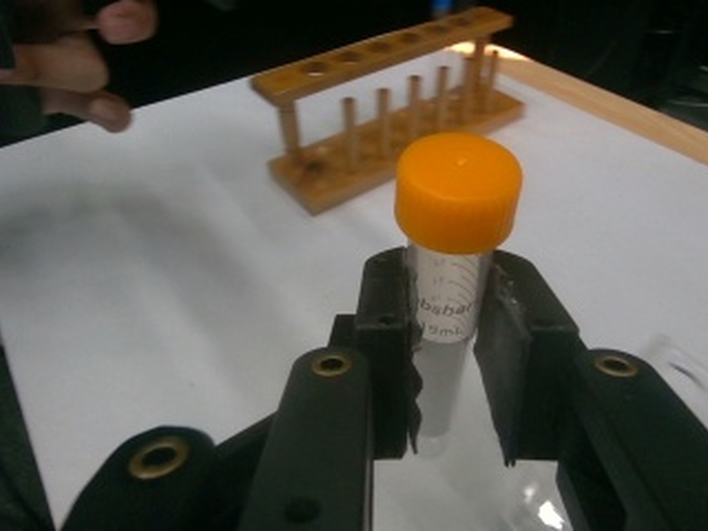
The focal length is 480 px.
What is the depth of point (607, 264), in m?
0.325
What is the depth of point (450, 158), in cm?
6.6
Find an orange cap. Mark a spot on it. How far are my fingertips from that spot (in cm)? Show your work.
Where the fingertips would meet: at (435, 292), depth: about 11.2 cm
Orange cap: at (459, 182), depth: about 6.3 cm
Forward = object depth - fingertip depth = 6.3 - 11.2 = -4.9 cm
Right of the fingertips: about -0.1 cm
Down from the fingertips: about -1.7 cm
Distance = sqrt(forward^2 + right^2 + down^2) = sqrt((-4.9)^2 + (-0.1)^2 + (-1.7)^2) = 5.2 cm
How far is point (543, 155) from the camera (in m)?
0.418
